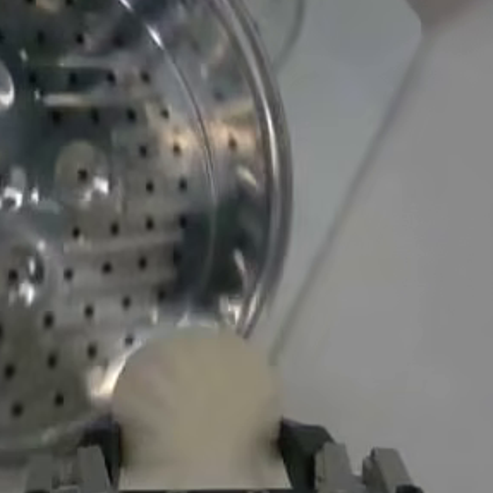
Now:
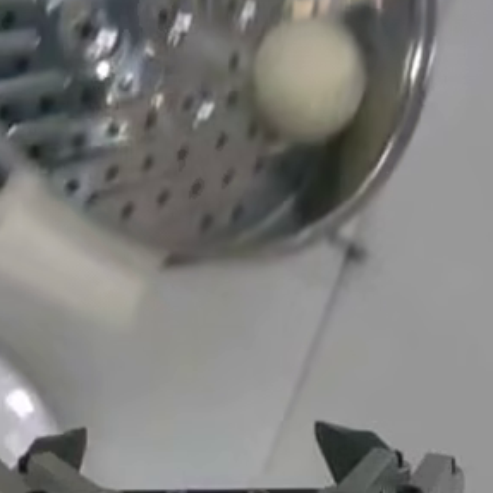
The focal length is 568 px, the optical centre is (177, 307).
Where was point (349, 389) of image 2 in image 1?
out of view
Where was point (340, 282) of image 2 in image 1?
hidden
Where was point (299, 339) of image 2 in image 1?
out of view
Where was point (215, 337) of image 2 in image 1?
out of view
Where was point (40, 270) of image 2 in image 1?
out of view
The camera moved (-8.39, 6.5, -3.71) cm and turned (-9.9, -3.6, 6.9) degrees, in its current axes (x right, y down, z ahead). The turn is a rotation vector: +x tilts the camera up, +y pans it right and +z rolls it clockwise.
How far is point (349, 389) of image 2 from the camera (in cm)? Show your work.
Same point in image 1: out of view, so can't triangulate
Depth by eye ≈ 60.0 cm
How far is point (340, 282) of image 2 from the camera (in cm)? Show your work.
Same point in image 1: hidden, so can't triangulate
Depth by eye ≈ 59.0 cm
